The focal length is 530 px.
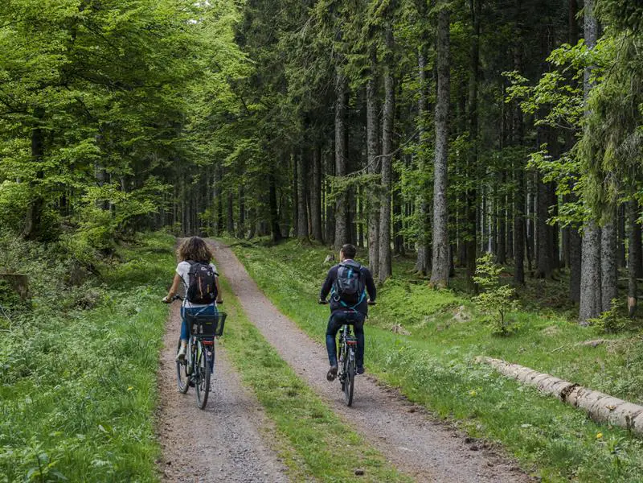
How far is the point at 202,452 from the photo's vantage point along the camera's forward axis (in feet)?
20.0

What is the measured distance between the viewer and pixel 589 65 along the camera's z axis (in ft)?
42.1

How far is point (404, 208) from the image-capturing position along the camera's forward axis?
48.2m

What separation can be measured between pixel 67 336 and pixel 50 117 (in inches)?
383

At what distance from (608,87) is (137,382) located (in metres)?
8.50

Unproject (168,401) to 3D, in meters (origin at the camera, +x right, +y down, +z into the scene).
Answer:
(-2.31, 2.41, 8.02)

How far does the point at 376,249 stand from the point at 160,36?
39.4 ft

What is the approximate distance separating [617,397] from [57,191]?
16581 mm

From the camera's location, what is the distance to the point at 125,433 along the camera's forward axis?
5.86 m

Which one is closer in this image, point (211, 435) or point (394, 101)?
point (211, 435)

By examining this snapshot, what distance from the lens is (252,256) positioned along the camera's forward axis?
32.7 metres

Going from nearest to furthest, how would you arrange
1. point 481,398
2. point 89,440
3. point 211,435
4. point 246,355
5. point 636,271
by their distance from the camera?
point 89,440 → point 211,435 → point 481,398 → point 246,355 → point 636,271

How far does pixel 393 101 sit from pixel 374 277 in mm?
7455

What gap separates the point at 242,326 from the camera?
15414mm

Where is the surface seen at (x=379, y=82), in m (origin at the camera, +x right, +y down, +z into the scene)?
(2.45, -6.68, 22.38)

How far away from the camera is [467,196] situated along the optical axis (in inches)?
869

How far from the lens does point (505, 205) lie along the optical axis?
977 inches

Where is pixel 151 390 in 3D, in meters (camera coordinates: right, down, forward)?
(-2.54, 2.21, 7.94)

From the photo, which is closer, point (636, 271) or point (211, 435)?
point (211, 435)

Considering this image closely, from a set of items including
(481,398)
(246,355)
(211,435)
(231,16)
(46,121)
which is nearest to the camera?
(211,435)

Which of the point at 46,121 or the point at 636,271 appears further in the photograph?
the point at 636,271

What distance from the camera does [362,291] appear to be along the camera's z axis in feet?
27.6

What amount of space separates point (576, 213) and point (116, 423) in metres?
12.9
